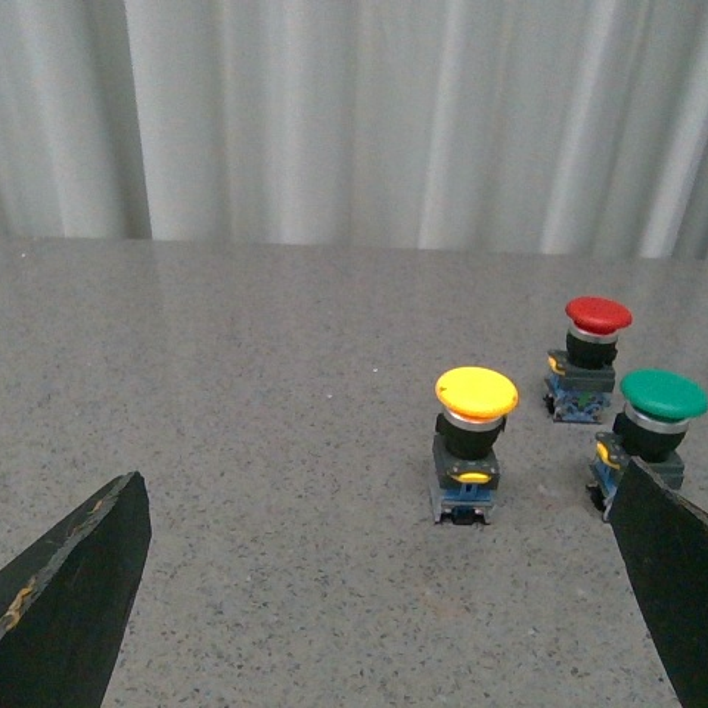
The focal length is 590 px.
For my lab report, what is the width of the yellow button @ (474, 391), in cm?
3.8
What is the depth value of the yellow button @ (474, 391), in cm?
27.7
